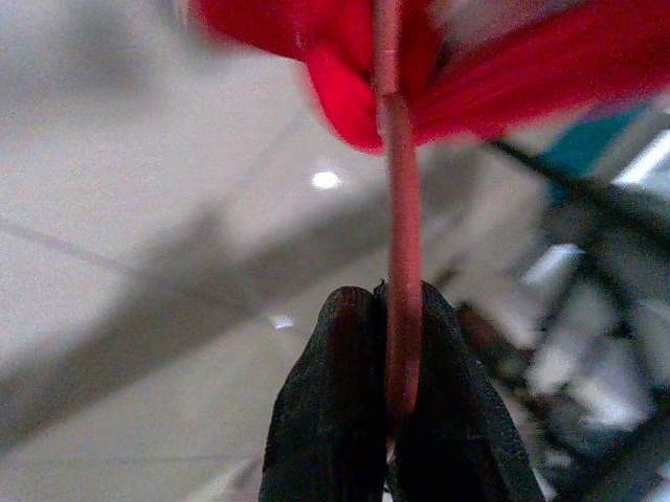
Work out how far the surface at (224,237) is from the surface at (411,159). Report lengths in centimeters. 81 cm
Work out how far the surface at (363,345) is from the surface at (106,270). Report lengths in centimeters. 80 cm
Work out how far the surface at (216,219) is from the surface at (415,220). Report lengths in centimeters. 79 cm
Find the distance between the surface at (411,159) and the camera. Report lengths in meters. 0.07 m
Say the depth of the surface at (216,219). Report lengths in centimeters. 81 cm
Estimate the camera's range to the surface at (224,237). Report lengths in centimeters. 85 cm
